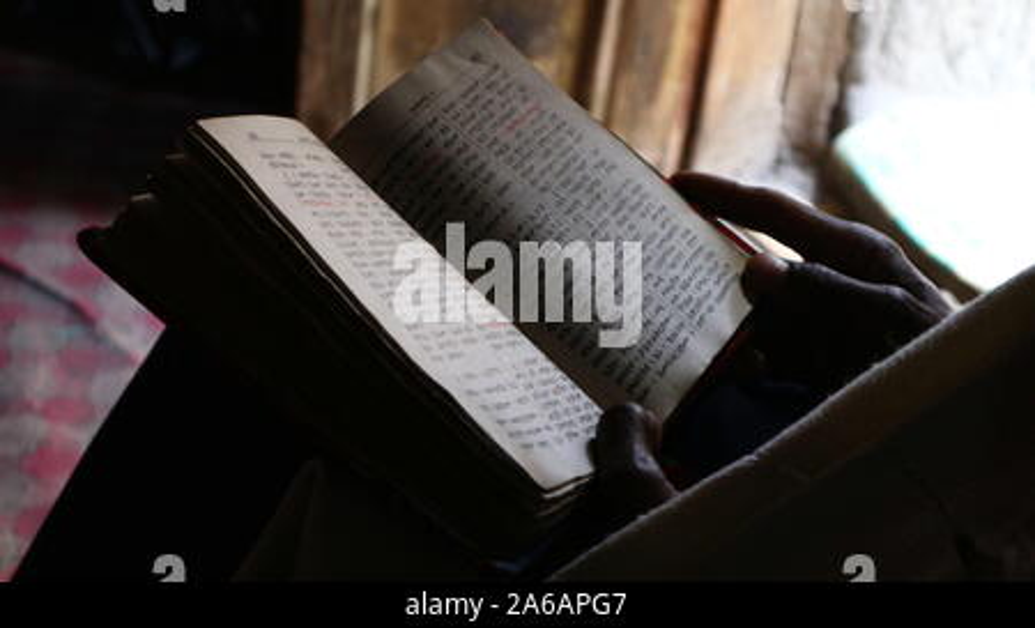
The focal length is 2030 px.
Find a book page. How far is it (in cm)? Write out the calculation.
Position in the image: (557, 198)
Edges: (401, 79), (714, 355)
Apparent size = √((714 - 401)² + (355 - 79)²) = 417 px
Physical size ≈ 18.5 cm
Depth = focal length · physical size / apparent size = 2030 · 18.5 / 417 = 90.1 cm
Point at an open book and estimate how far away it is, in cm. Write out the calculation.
Position in the image: (422, 286)
Edges: (90, 231), (725, 341)
Apparent size = √((725 - 90)² + (341 - 231)²) = 644 px
Physical size ≈ 26.2 cm
Depth = focal length · physical size / apparent size = 2030 · 26.2 / 644 = 82.6 cm
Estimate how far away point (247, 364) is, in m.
0.802
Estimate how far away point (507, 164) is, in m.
0.906
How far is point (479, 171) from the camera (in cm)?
89.8
